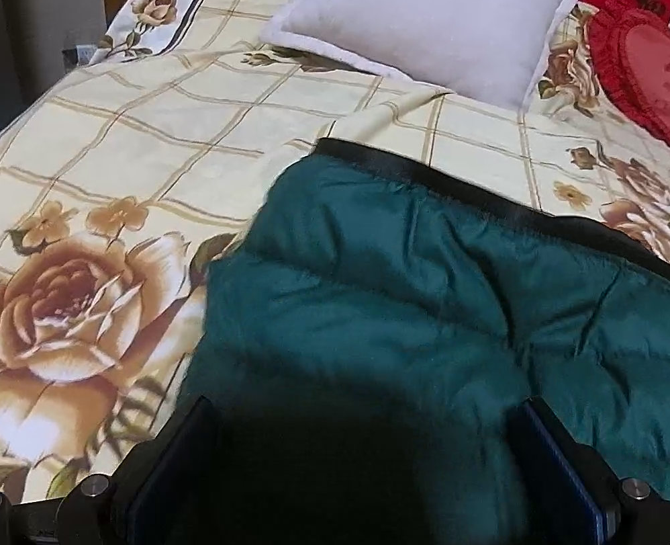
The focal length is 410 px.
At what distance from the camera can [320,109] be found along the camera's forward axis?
41.3cm

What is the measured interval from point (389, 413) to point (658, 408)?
0.305 feet

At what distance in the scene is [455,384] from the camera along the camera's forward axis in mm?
113

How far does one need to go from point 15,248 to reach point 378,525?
322 mm

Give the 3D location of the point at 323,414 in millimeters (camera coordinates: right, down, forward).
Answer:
(-4, 40, 110)

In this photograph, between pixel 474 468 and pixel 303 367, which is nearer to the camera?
pixel 474 468

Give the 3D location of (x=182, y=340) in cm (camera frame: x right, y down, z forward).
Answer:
(-8.3, 3.6, 21.2)

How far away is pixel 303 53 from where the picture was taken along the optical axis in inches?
20.86

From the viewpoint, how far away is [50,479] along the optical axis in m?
0.154

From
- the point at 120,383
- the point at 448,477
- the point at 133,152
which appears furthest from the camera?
the point at 133,152

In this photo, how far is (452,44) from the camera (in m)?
0.487

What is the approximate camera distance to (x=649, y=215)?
36.7 centimetres

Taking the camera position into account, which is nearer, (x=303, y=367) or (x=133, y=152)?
(x=303, y=367)

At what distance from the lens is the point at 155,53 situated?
0.580 meters

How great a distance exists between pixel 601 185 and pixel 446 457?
0.421 m

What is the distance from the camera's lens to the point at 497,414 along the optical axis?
0.107 m

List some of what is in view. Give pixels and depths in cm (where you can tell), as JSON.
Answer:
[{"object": "bed cover", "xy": [101, 140], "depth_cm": 33.1}, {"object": "red heart cushion", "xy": [665, 78], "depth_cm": 62.5}, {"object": "white pillow", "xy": [431, 6], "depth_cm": 47.5}, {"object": "dark green quilted jacket", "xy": [503, 315]}]

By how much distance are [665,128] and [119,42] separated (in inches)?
43.25
